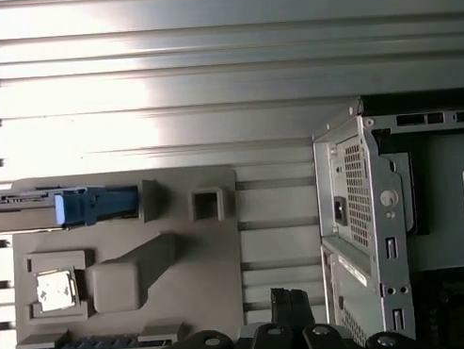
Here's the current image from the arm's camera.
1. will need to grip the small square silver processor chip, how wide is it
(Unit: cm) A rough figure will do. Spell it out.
four centimetres
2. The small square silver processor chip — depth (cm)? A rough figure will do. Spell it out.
thirty-four centimetres
